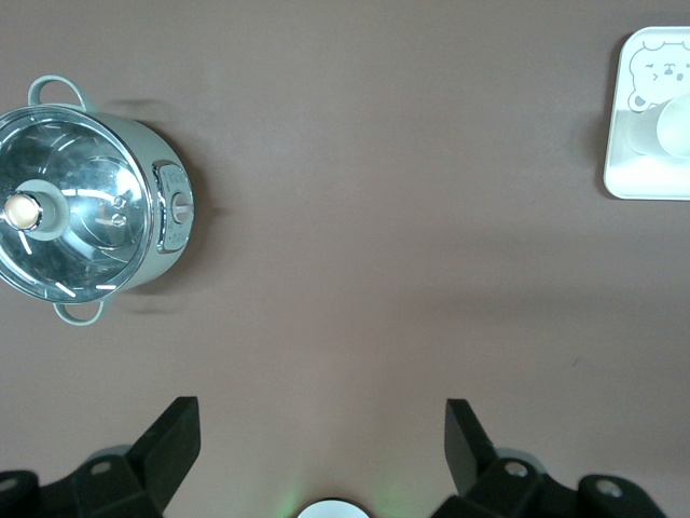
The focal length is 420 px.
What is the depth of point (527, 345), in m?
0.64
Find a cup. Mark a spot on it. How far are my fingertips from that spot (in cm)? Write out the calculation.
Where the fingertips would meet: pixel (322, 421), depth ≈ 16.4 cm
Cup: pixel (658, 132), depth ≈ 49.3 cm
Ahead = object depth − fingertip depth = 49.3 − 16.4 = 32.9 cm
Right of the fingertips ≈ 37.9 cm
Down from the fingertips ≈ -21.9 cm
Total distance = √(ahead² + right² + down²) = √(32.9² + 37.9² + (-21.9)²) = 54.8 cm
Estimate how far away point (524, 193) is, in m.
0.60
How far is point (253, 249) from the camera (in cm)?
63.9
